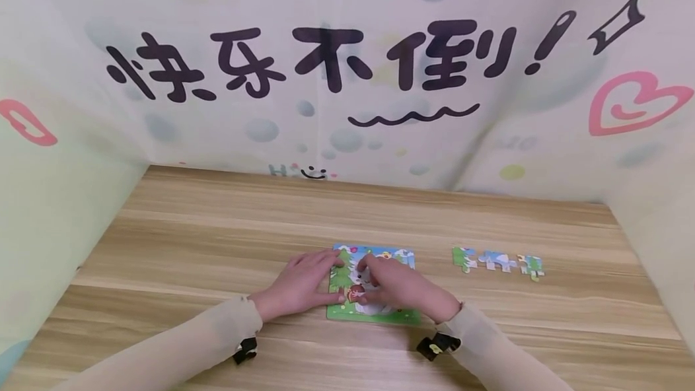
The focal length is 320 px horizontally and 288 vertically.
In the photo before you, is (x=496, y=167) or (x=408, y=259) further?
(x=496, y=167)

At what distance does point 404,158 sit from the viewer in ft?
2.026

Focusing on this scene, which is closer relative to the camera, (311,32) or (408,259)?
(311,32)

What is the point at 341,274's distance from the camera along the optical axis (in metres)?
0.546

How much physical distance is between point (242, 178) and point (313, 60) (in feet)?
1.117

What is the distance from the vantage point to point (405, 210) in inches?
25.77

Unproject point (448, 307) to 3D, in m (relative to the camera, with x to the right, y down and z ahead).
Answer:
(0.132, 0.163, 0.409)

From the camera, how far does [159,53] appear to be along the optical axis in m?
0.439

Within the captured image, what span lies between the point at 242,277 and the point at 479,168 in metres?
0.514

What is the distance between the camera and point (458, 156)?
61.9cm

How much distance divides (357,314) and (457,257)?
22.3 cm

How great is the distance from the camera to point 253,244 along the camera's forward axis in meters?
0.564

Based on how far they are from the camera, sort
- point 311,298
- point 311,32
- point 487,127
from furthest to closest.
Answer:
point 487,127
point 311,298
point 311,32

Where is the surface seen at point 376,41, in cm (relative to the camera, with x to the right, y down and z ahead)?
(3.7, -21.7, 41.9)

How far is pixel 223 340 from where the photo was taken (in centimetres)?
36.8

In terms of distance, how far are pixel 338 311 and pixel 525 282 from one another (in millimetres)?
338

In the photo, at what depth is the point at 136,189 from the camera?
25.35 inches

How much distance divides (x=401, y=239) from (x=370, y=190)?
0.146 meters

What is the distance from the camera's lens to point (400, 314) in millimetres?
505

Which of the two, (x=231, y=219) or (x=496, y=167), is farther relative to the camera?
(x=496, y=167)

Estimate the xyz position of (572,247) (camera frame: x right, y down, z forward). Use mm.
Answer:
(441, 114, 628)

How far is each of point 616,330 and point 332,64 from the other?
0.636 m

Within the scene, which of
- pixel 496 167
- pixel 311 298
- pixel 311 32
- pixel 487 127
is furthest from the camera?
pixel 496 167
